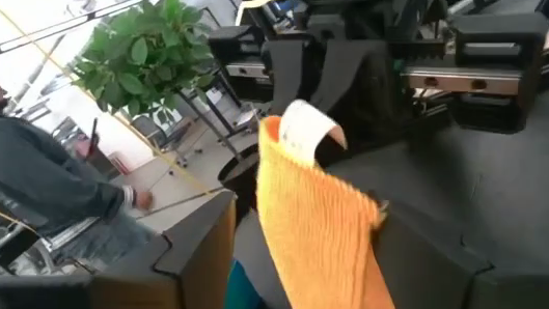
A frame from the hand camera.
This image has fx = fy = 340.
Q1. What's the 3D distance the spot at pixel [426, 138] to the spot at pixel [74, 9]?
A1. about 177.2 in

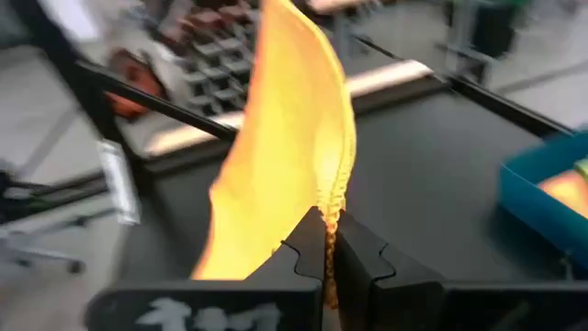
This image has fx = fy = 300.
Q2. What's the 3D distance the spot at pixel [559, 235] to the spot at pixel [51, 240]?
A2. about 87.6 in

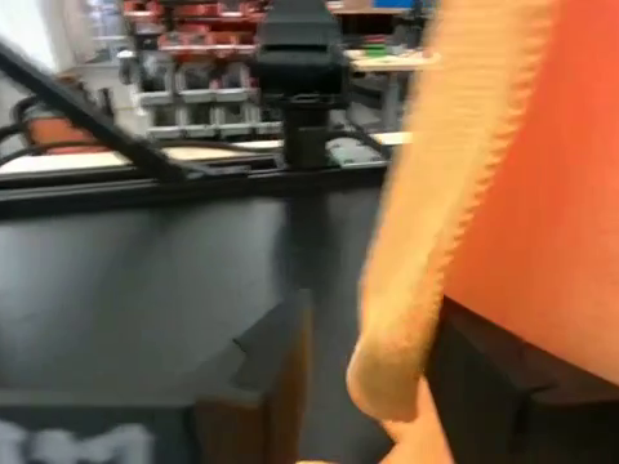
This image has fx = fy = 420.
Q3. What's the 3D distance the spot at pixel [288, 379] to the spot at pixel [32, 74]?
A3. about 15.0 in

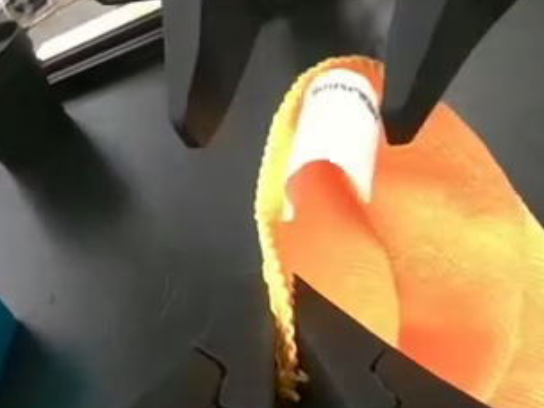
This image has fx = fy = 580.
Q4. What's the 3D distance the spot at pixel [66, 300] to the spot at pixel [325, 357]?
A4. about 13.3 in

